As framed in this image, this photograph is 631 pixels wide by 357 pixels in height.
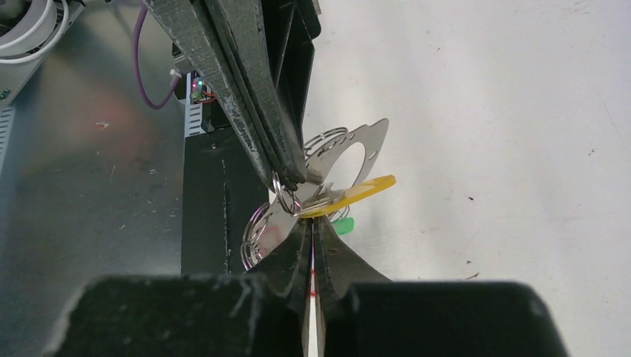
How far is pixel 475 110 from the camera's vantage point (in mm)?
427

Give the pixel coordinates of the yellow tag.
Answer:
(364,192)

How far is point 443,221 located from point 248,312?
0.392m

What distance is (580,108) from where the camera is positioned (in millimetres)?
405

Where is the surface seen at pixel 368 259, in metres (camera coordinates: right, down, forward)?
(0.063, 0.094, 0.387)

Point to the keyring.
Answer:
(286,196)

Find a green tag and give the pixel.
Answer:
(343, 225)

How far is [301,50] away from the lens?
0.155m

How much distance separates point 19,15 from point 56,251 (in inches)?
19.36

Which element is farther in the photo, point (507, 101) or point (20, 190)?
point (20, 190)

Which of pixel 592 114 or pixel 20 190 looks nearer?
pixel 592 114

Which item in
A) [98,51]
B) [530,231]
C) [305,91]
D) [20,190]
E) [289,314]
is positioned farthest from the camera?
[98,51]

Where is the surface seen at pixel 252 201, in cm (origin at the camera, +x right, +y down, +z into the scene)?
(-8.7, 2.7, 43.8)

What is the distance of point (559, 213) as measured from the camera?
1.207ft

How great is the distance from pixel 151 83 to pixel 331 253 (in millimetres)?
560

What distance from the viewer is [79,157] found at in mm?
513

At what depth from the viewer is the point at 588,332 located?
0.327 metres

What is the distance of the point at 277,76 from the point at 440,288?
109mm

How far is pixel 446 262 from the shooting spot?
37.1 centimetres

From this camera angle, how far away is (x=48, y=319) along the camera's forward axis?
1.416 feet
